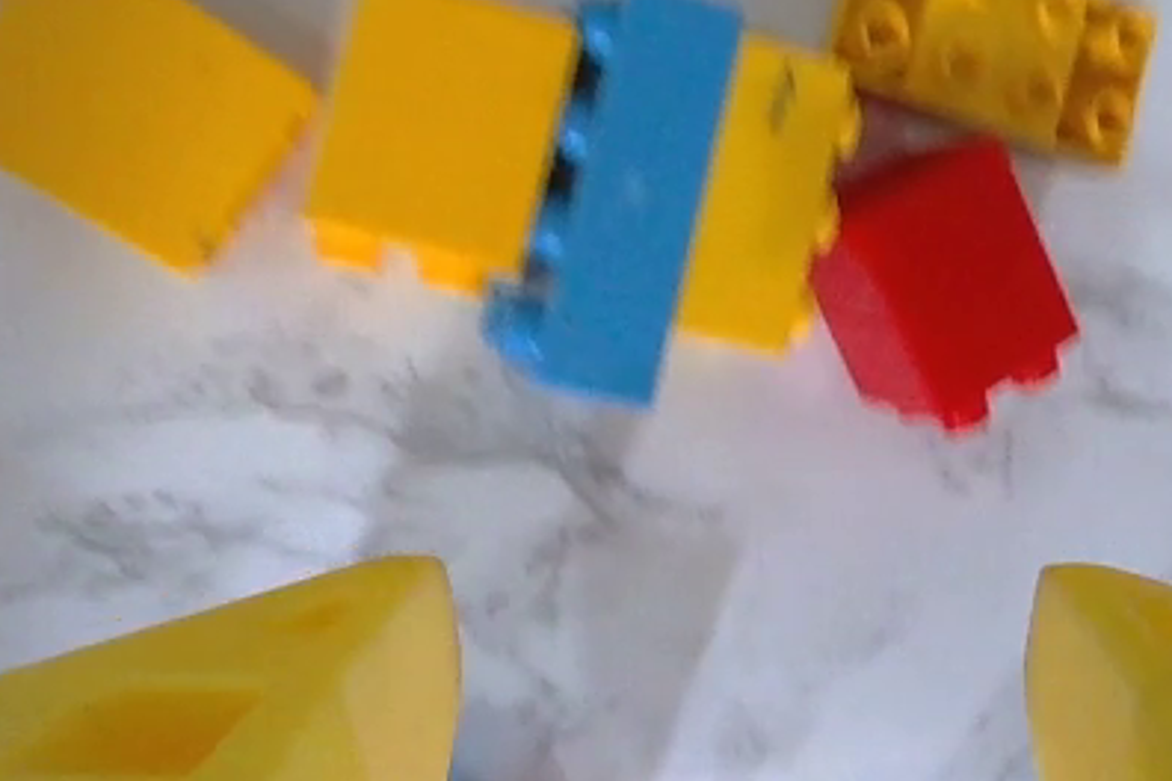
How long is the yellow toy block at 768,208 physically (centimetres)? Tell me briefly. 4.7 centimetres.
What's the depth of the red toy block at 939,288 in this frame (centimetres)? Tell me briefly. 19.1 centimetres or so.
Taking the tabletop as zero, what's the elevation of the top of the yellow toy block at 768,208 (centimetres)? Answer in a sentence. It reaches 3.2 centimetres.
